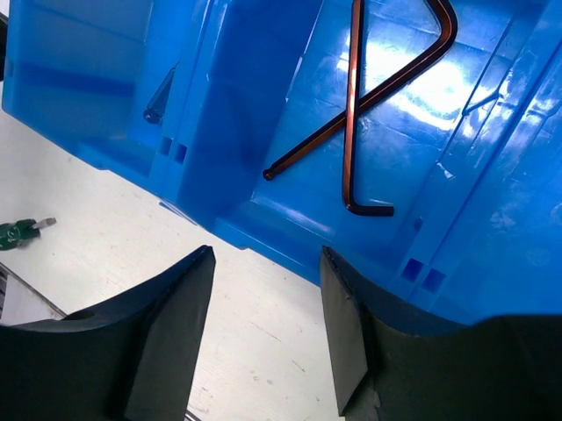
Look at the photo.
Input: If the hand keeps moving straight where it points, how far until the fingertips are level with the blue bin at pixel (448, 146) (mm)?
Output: Around 110 millimetres to go.
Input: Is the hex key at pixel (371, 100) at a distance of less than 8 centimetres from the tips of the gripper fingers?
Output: no
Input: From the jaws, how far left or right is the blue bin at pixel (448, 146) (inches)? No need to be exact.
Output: 5 inches right or so.
